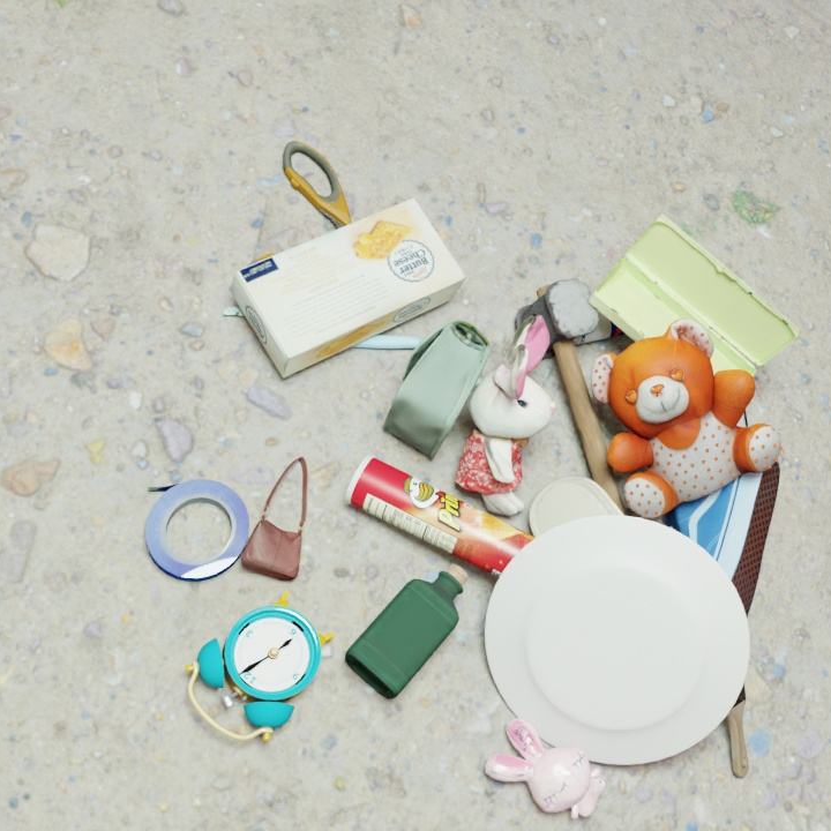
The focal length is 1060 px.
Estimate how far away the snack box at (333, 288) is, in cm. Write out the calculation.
Endpoints: (251, 331), (444, 241)
Real span: about 21.4 cm
Apparent span = sqrt((444 - 251)^2 + (331 - 241)^2) = 213 px
Depth = focal length * real span / apparent span = 1060 * 21.4 / 213 = 106.5 cm
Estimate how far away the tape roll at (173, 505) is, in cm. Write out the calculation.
Endpoints: (144, 529), (249, 529)
Real span: about 9.7 cm
Apparent span = 249 - 144 = 105 px
Depth = focal length * real span / apparent span = 1060 * 9.7 / 105 = 97.9 cm
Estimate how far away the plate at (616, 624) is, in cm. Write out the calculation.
Endpoints: (484, 639), (750, 639)
Real span: about 24.2 cm
Apparent span = 750 - 484 = 266 px
Depth = focal length * real span / apparent span = 1060 * 24.2 / 266 = 96.4 cm
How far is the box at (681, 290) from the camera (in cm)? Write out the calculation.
Endpoints: (622, 257), (757, 371)
Real span: about 18.0 cm
Apparent span = sqrt((757 - 622)^2 + (371 - 257)^2) = 177 px
Depth = focal length * real span / apparent span = 1060 * 18.0 / 177 = 107.8 cm
